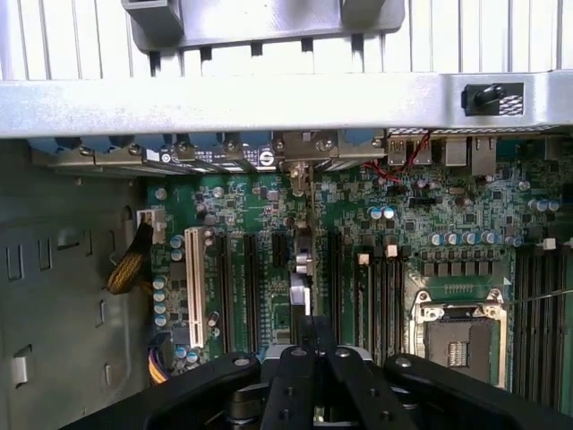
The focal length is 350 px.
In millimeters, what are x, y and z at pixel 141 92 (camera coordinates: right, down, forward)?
(-43, -37, 104)

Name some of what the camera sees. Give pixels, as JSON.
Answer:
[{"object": "gpu", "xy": [303, 269]}]

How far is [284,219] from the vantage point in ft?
0.855

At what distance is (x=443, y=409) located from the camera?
9.3 cm

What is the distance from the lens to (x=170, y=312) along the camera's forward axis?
26.1 centimetres

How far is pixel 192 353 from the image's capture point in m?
0.262

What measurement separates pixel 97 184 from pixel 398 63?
23.5 centimetres

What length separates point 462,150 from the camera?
231 millimetres

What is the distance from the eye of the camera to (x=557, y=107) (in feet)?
0.355

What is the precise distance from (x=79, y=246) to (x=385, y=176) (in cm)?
19.6

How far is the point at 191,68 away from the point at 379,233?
0.191m

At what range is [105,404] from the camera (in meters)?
0.205

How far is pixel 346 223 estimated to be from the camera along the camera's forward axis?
262 mm

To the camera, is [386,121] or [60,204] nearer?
[386,121]

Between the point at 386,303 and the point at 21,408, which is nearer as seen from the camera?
the point at 21,408

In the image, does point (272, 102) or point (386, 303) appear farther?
point (386, 303)

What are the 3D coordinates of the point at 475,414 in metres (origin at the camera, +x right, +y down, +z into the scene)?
(0.046, 0.047, 0.084)
